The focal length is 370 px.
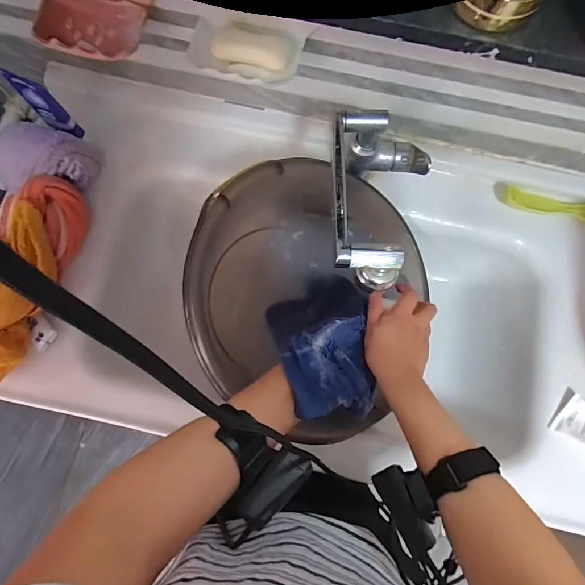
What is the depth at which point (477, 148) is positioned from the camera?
1.899 ft

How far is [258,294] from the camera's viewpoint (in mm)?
595

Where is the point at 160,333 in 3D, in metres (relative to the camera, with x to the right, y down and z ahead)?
(-0.223, 0.069, 0.631)

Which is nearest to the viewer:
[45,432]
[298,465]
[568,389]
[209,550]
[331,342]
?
[209,550]

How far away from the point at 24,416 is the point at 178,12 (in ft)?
3.888

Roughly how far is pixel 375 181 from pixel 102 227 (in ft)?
1.444

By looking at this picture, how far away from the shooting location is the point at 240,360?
57.1 cm

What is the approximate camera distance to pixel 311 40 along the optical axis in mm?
449

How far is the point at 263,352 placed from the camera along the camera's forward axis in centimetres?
58.2

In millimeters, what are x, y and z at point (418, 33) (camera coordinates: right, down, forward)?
(103, -213, 304)

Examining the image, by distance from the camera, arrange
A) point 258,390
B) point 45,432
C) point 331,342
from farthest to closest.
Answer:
point 45,432 > point 331,342 > point 258,390

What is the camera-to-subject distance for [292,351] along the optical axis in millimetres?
425

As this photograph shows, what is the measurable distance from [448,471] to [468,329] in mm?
381

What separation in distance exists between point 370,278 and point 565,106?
33.5cm

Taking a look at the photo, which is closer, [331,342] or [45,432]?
[331,342]

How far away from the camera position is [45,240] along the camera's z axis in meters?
0.502

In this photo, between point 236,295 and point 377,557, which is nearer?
point 377,557

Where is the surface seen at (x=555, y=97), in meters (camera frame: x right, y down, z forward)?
(0.321, -0.239, 0.457)

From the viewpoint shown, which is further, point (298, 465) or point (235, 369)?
point (235, 369)

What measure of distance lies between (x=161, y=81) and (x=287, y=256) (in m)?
0.346

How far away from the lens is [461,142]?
576 millimetres

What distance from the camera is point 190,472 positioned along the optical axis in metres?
0.308

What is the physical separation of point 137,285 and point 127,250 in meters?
0.057
